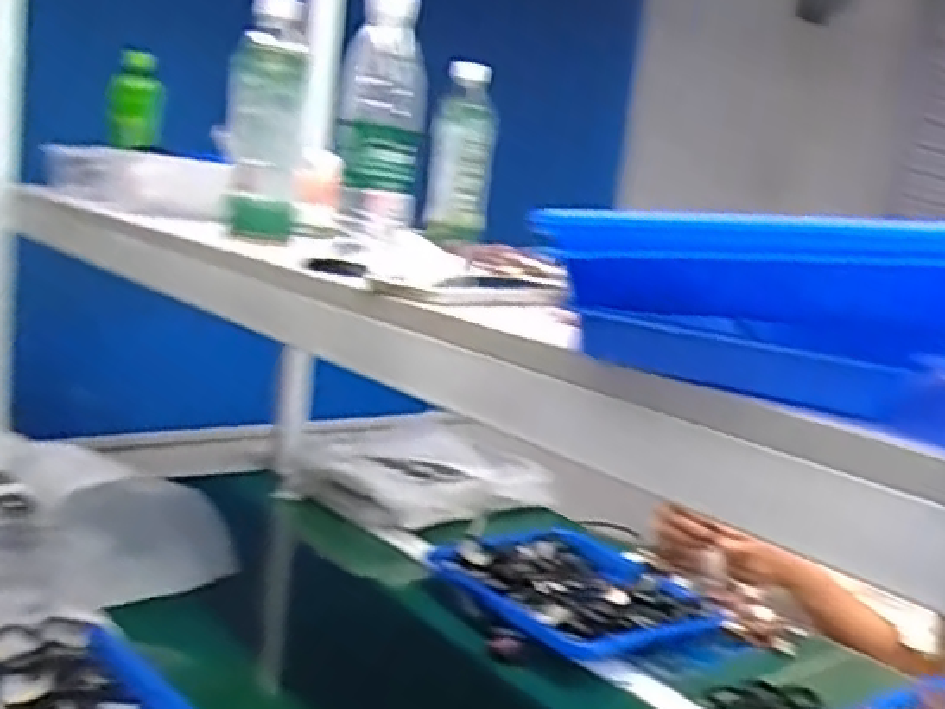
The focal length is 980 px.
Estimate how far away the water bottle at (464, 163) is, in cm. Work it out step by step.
Edges: (471, 61), (451, 245)
Physical size ≈ 20.9 cm
Size in the image = √((471 - 451)² + (245 - 61)²) = 185 px
Depth = focal length · physical size / size in the image = 980 · 20.9 / 185 = 110.7 cm
